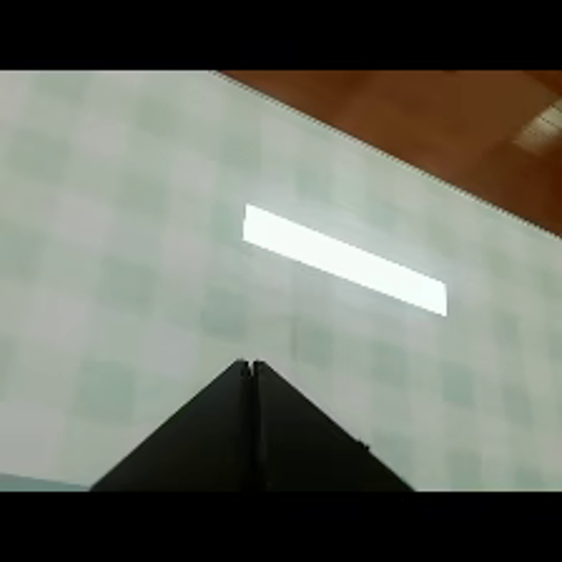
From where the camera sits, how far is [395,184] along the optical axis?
2.025ft

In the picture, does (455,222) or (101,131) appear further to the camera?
(455,222)

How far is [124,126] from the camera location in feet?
1.569

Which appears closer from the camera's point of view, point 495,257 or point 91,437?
point 91,437

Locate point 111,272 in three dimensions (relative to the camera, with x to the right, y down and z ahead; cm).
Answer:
(-10.5, -1.3, 42.1)

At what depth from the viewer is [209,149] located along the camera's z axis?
51.3 centimetres

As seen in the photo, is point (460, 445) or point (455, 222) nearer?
point (460, 445)

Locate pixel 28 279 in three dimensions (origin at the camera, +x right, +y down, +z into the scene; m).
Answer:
(-0.151, -0.007, 0.390)

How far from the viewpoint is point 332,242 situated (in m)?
0.540

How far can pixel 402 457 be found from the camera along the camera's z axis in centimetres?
47.9

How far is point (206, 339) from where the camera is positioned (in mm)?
435

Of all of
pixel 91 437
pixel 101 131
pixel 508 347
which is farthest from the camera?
pixel 508 347

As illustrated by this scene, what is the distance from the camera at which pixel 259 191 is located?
0.521 m

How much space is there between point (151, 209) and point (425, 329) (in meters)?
0.270

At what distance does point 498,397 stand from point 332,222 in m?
0.226

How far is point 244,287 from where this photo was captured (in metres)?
0.472

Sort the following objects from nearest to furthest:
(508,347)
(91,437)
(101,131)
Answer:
1. (91,437)
2. (101,131)
3. (508,347)

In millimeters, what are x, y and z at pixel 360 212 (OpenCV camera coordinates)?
(93, -75, 574)

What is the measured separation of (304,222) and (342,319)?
94 mm

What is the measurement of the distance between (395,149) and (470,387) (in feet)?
0.862

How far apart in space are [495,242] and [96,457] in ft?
1.613

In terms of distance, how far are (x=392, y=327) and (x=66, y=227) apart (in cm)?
28.7

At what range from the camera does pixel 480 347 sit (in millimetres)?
580
